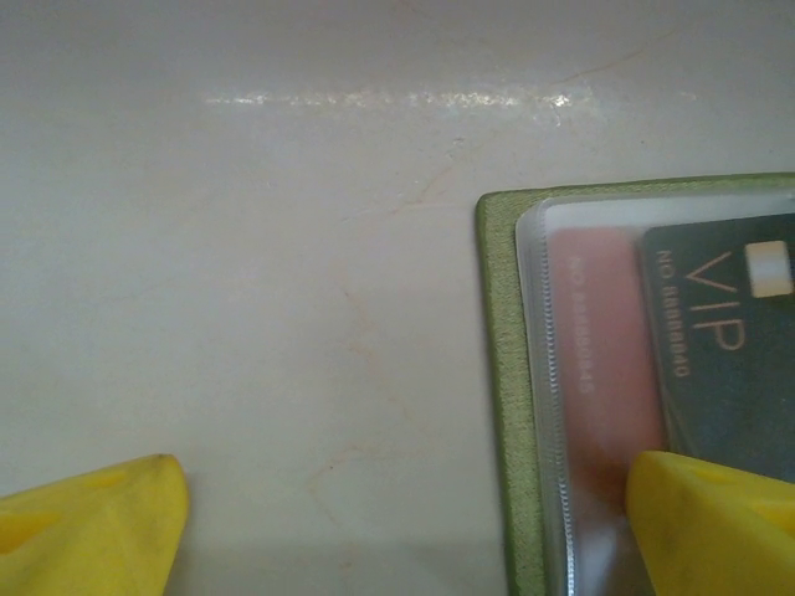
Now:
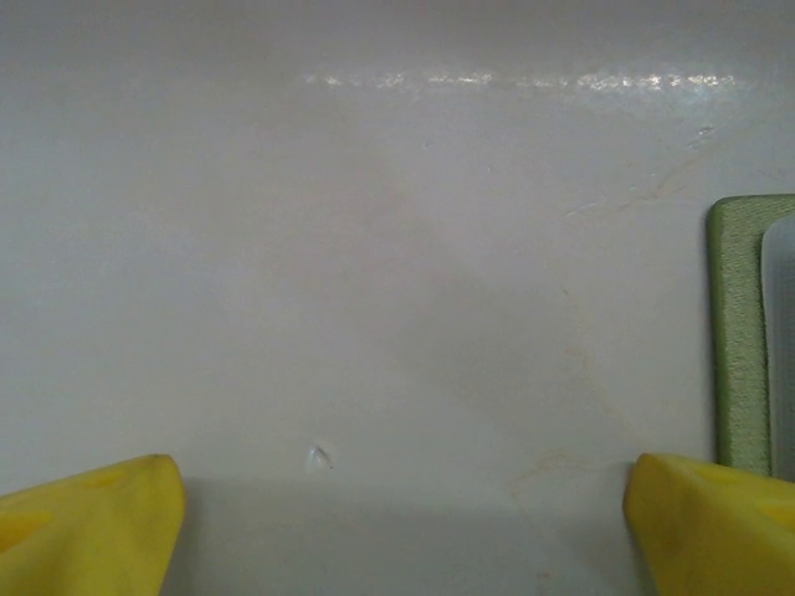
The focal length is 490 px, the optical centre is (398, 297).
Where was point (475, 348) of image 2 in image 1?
[265, 354]
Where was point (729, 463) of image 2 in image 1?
[501, 433]
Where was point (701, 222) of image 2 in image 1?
[466, 218]
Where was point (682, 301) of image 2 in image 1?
[451, 291]
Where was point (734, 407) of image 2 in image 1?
[501, 382]
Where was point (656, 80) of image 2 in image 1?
[414, 97]
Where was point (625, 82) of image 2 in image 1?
[387, 100]
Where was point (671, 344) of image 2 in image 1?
[444, 331]
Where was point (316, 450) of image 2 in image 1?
hidden
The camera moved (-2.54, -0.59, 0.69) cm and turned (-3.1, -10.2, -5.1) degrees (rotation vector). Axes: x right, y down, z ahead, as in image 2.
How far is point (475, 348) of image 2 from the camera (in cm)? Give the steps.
Match in image 1: (265, 354)
Lens distortion: small
With the camera's turn undone = (265, 354) rotated by (3.1, 10.2, 5.1) degrees = (352, 318)
Disparity in x = 352 - 475 = -123 px
Pixels from centre = 352 - 398 = -46 px
Depth = (focal length × move right - pixels from centre × move ahead) / disparity = (490 × (-2.54) - (-46) × 0.69) / (-123) = (-1244.6 - (-31.74)) / (-123) = -1212.86 / (-123) = 9.9 cm
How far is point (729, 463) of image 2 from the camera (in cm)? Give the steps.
Match in image 1: (501, 433)
Lens distortion: small
With the camera's turn undone = (501, 433) rotated by (3.1, 10.2, 5.1) degrees = (582, 424)
Disparity in x = 582 - 729 = -147 px
Pixels from centre = 582 - 398 = 184 px
Depth = (focal length × move right - pixels from centre × move ahead) / disparity = (490 × (-2.54) - 184 × 0.69) / (-147) = (-1244.6 - 126.96) / (-147) = -1371.56 / (-147) = 9.3 cm
